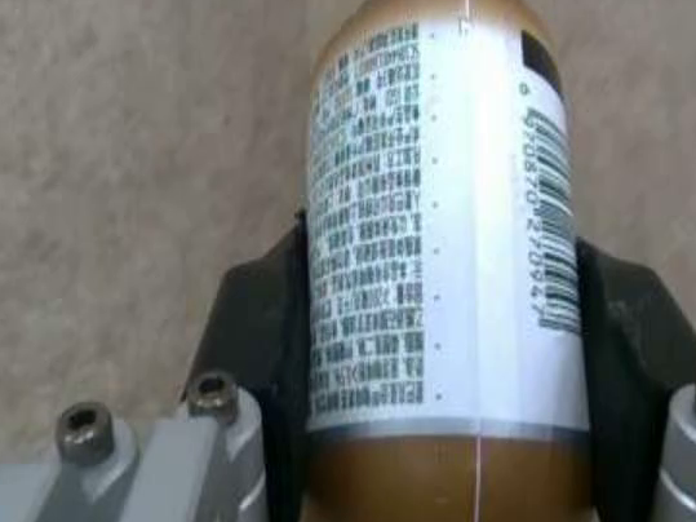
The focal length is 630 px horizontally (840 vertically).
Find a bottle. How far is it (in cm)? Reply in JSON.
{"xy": [447, 514], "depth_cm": 9.0}
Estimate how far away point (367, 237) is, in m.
0.102
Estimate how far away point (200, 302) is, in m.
0.157
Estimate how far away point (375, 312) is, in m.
0.099
